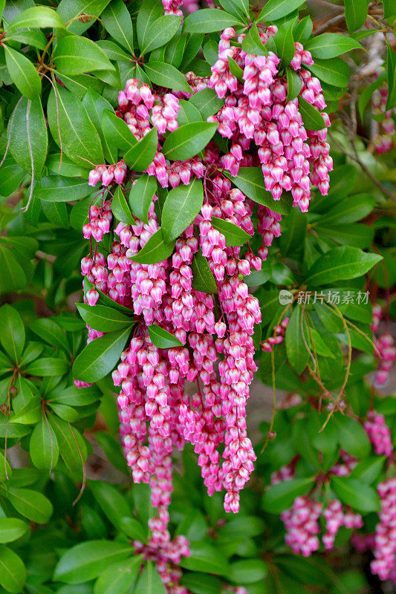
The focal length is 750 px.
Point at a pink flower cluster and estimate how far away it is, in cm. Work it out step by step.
Location: (270, 119)
Opposite edges: (227, 29), (307, 207)
Size in pixels = sqrt((307 - 227)**2 + (207 - 29)**2) = 195 px
Physical size ~ 9.9 cm
Depth = focal length * physical size / size in pixels = 750 * 9.9 / 195 = 38.1 cm
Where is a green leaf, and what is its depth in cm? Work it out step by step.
Location: (73, 128)
Opposite edges: (52, 89), (85, 194)
Size in pixels = sqrt((85 - 52)**2 + (194 - 89)**2) = 110 px
Physical size ~ 5.7 cm
Depth = focal length * physical size / size in pixels = 750 * 5.7 / 110 = 38.9 cm
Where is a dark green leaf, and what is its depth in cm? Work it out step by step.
Location: (89, 560)
Opposite edges: (53, 575), (128, 544)
Size in pixels = sqrt((128 - 53)**2 + (575 - 544)**2) = 81 px
Physical size ~ 5.6 cm
Depth = focal length * physical size / size in pixels = 750 * 5.6 / 81 = 51.9 cm
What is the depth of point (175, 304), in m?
0.381
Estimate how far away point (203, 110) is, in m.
0.386
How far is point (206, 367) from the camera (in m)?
0.413
